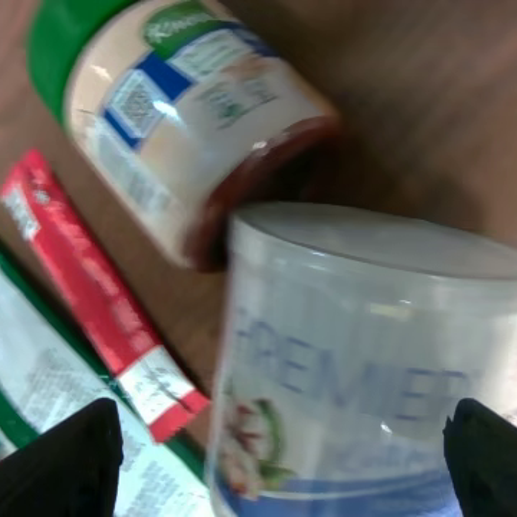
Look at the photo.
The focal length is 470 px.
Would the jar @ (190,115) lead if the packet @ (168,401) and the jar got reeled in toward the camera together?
yes
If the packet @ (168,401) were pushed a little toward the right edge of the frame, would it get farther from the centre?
no
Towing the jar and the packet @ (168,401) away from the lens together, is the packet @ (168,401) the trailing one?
no
